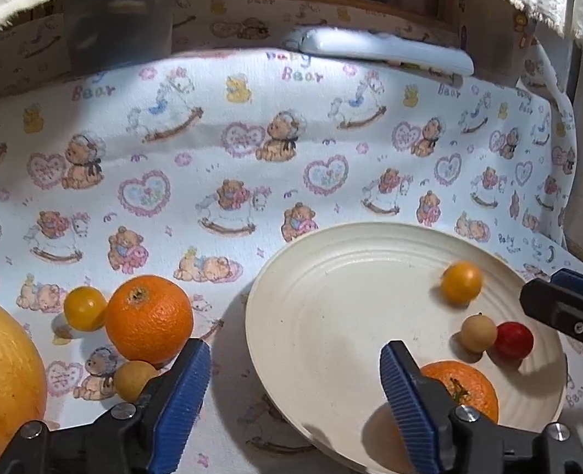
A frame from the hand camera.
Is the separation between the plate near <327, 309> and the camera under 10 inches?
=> yes
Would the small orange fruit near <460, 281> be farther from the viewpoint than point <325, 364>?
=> yes
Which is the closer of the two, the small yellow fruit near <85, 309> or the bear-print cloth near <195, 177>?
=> small yellow fruit
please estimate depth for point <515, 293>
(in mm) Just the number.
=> 203
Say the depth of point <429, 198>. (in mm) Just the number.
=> 301
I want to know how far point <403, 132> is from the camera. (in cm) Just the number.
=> 25.3
